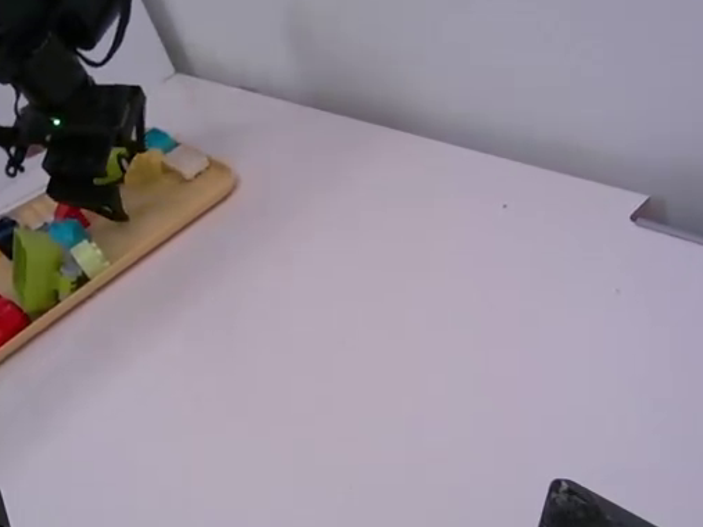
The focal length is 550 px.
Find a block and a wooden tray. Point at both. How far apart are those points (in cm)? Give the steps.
Block: at (38, 257), depth ≈ 48.8 cm
Wooden tray: at (161, 208), depth ≈ 58.3 cm
Gap in the image plane ≈ 11.1 cm
Depth gap = 58.3 - 48.8 = 9.5 cm
Straight-line distance = sqrt(gap in the image plane^2 + depth gap^2) = sqrt(11.1^2 + 9.5^2) = 14.6 cm
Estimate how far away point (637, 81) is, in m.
0.36
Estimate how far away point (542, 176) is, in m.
0.43
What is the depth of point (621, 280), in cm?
33.7
